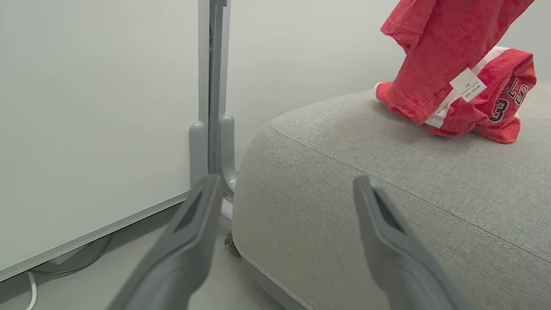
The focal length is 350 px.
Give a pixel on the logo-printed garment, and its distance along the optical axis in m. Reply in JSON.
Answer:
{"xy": [501, 104], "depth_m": 0.414}

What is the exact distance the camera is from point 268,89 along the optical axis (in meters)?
0.86

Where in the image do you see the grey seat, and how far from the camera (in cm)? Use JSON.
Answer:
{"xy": [482, 213], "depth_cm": 32.2}

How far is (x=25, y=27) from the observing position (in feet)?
1.52

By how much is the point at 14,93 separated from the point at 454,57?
57.4 cm

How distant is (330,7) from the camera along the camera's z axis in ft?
2.92

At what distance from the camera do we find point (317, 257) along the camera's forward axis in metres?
0.44

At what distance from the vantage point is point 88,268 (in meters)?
0.67

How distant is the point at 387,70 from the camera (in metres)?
1.25

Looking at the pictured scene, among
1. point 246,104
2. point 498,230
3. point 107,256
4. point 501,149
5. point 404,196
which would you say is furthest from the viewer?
point 246,104

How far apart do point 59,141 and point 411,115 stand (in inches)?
20.56

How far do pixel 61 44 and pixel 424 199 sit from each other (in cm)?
52.3

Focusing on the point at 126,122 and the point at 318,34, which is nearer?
the point at 126,122

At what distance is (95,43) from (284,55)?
434 millimetres

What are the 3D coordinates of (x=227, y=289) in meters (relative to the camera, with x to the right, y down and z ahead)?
(-0.088, 0.252, 0.647)

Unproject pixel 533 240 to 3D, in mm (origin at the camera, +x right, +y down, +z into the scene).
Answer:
(233, 77, 291)

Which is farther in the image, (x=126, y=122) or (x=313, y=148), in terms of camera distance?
(x=126, y=122)

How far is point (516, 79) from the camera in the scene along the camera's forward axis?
409mm

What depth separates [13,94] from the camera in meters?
0.48
